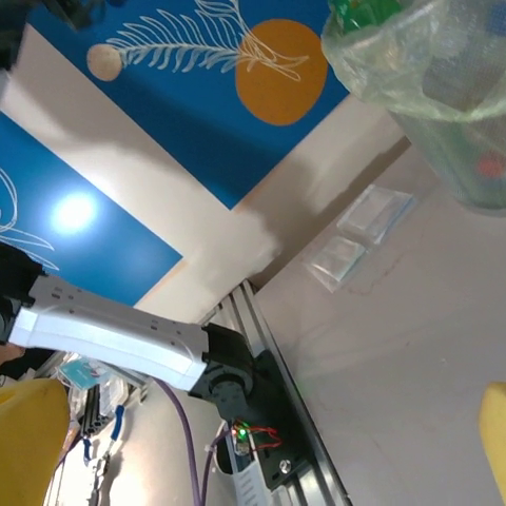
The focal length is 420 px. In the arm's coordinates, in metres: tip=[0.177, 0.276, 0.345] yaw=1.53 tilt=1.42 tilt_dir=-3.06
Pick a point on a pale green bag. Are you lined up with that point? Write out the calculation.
Pale green bag: at (439, 74)
Going straight down, the gripper lands: below the image
Gap right in the image ~ 0.103 m
Gap up in the image ~ 0.325 m
Image right, in the arm's axes = (cos(yaw), sin(yaw)) = (cos(1.53), sin(1.53)) = (0.041, 0.999)
Image up, in the arm's axes = (-sin(yaw), cos(yaw)) = (-0.999, 0.041)
Move = gap right * image right + gap up * image up = 0.103 * (0.041, 0.999) + 0.325 * (-0.999, 0.041) = (-0.320, 0.116) m
Goal = tip + move = (0.177, 0.276) + (-0.320, 0.116) = (-0.143, 0.392) m
Distance to move = sqrt((-0.320)**2 + 0.116**2) = 0.340 m
Lined up (within 0.02 m)? 0.340 >= 0.02, so no
